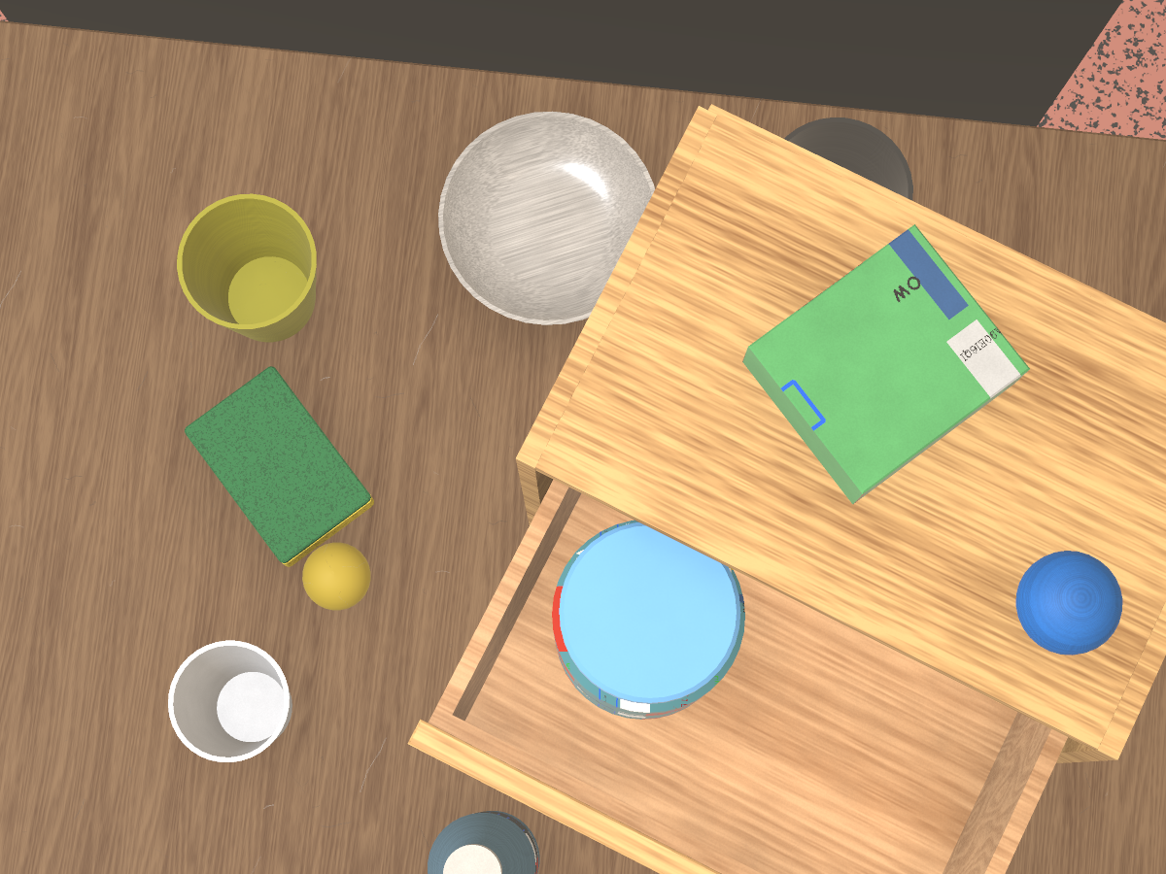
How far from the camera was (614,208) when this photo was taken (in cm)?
134.0

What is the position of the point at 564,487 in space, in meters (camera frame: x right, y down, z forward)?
(-0.009, 0.023, 0.932)

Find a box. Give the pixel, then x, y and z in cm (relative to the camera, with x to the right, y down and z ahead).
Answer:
(883, 363), at (12.9, -3.1, 87.2)

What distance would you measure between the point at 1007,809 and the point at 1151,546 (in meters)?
0.137

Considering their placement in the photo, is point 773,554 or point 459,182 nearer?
point 773,554

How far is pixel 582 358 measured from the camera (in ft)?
2.973

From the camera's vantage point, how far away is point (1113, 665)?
2.899 ft

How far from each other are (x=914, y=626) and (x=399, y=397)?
0.523m

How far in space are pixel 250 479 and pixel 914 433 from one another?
54.9cm

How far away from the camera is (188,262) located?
125.5 centimetres

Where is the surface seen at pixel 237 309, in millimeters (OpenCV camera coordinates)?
(-226, -83, 1331)

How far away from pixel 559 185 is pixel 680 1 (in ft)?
1.717

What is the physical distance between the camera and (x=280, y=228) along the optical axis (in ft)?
4.221

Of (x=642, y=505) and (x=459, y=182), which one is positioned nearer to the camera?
(x=642, y=505)

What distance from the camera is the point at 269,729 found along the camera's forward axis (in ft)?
4.215

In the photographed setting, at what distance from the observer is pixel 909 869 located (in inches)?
39.28

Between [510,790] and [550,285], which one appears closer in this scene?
[510,790]

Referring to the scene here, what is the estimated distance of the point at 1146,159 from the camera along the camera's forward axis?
1.353 m
